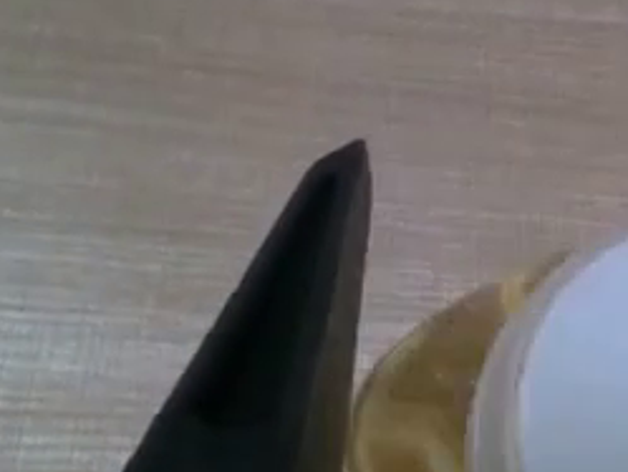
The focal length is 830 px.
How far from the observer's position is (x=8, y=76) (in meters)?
0.283

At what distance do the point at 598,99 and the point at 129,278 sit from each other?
0.163 m

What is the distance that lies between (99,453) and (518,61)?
179mm

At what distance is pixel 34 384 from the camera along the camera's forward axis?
24.5 centimetres

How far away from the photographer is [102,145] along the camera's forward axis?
0.272 meters

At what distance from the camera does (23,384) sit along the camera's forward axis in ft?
0.804

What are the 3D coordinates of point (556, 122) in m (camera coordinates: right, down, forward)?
(0.082, -0.039, 0.270)

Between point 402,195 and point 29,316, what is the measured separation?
11.2 centimetres

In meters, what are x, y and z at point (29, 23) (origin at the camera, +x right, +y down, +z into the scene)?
(-0.090, -0.069, 0.291)

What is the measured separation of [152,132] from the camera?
273 millimetres

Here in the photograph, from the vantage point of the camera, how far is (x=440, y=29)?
285 millimetres

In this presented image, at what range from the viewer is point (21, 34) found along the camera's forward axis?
289 mm

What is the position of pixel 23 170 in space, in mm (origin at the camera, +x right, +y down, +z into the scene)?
(-85, -20, 270)

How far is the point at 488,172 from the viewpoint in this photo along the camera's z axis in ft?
0.865

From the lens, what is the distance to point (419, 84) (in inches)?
10.90

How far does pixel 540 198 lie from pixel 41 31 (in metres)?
0.171
